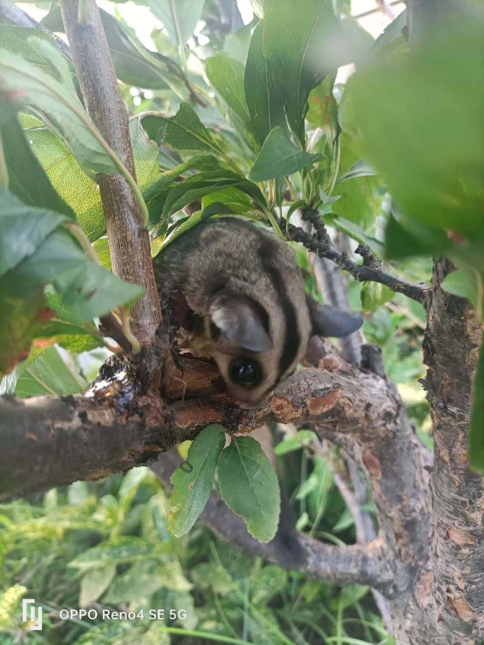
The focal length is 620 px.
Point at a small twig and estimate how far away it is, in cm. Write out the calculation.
Position in the image: (348, 264)
Endpoints: (290, 224), (424, 300)
Span in pixels = sqrt((424 - 290)^2 + (300 - 224)^2) = 154 px
Real span ≈ 5.7 cm
Distance = focal length * real span / span in pixels = 620 * 5.7 / 154 = 22.9 cm
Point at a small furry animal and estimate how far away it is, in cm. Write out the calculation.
Position in the image: (242, 304)
Endpoints: (182, 234), (297, 364)
Span in pixels = sqrt((297 - 182)^2 + (364 - 234)^2) = 174 px
Real span ≈ 6.6 cm
Distance = focal length * real span / span in pixels = 620 * 6.6 / 174 = 23.5 cm
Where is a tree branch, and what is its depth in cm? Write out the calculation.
Position in the image: (292, 544)
Endpoints: (151, 467), (391, 585)
Span in pixels = sqrt((391 - 151)^2 + (585 - 467)^2) = 267 px
Real span ≈ 14.0 cm
Distance = focal length * real span / span in pixels = 620 * 14.0 / 267 = 32.5 cm
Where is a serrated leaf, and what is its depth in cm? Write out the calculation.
Position in the image: (132, 56)
Endpoints: (51, 6), (188, 92)
Span in pixels = sqrt((188 - 51)^2 + (92 - 6)^2) = 162 px
Real span ≈ 6.5 cm
Distance = focal length * real span / span in pixels = 620 * 6.5 / 162 = 24.9 cm
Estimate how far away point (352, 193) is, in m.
0.255
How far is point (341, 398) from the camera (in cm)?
24.0
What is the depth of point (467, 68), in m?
0.107
